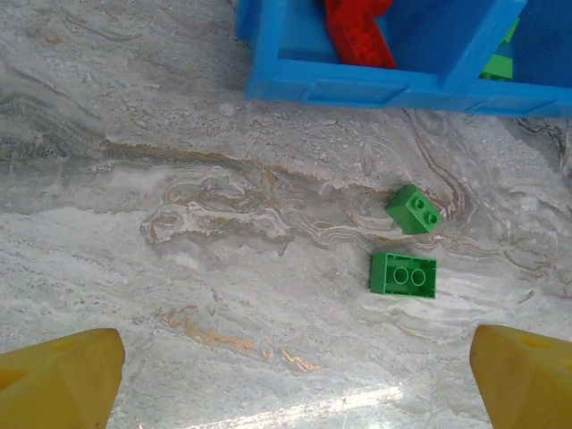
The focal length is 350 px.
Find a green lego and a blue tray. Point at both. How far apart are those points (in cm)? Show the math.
Green lego: pixel (409, 207), depth ~ 27.1 cm
Blue tray: pixel (441, 40), depth ~ 25.1 cm
Offset across the image ~ 12.2 cm
Depth offset = 27.1 - 25.1 = 2.0 cm
Distance = sqrt(offset across the image**2 + depth offset**2) = sqrt(12.2**2 + 2.0**2) = 12.4 cm
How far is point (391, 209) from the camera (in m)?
0.29
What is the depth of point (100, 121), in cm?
23.5
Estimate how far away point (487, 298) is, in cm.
31.9
